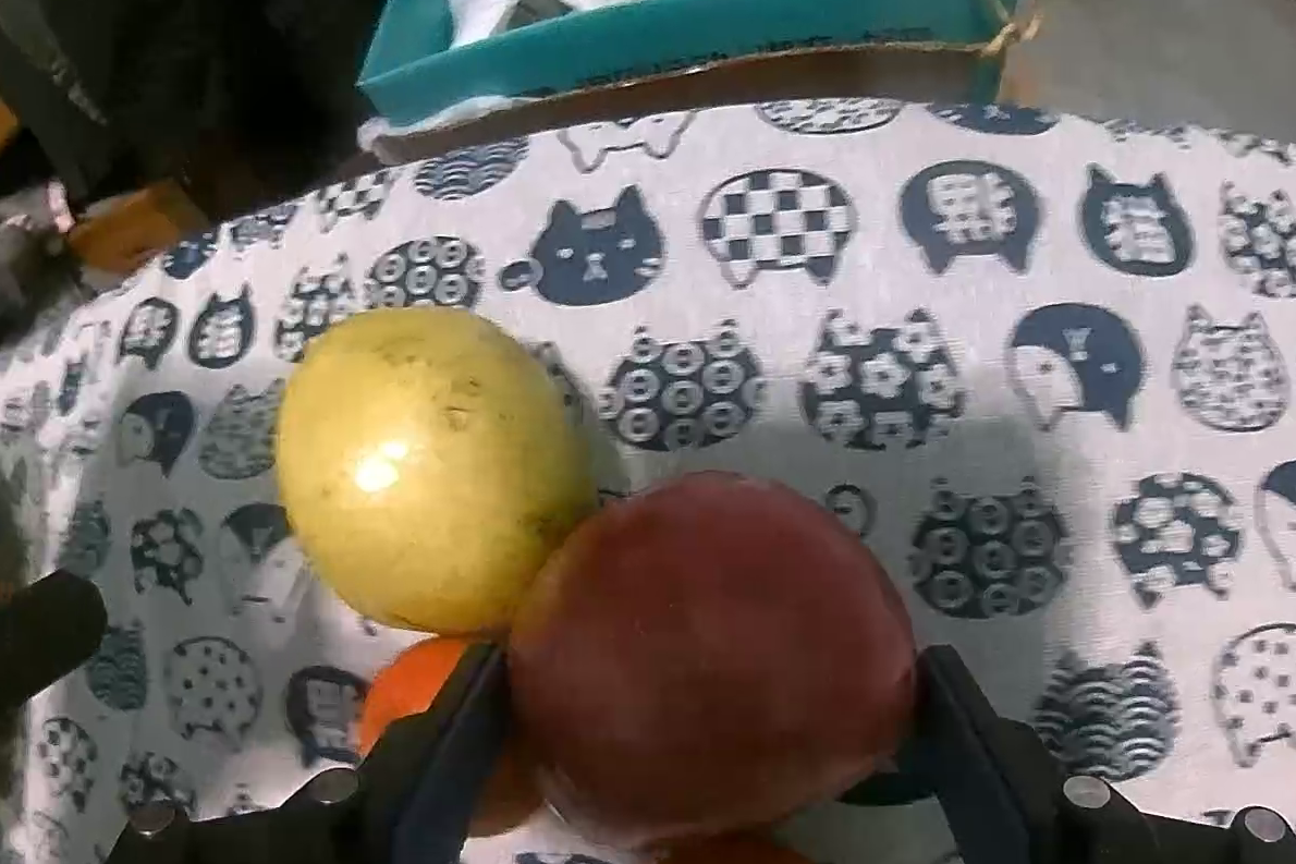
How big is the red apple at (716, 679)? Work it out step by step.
Real size ≈ 5.7 cm
Opposite edges: (642, 492), (772, 821)
Size in pixels = sqrt((772 - 642)^2 + (821 - 492)^2) = 354 px
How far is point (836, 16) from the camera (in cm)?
26.4
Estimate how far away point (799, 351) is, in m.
0.168
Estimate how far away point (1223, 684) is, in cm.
12.7
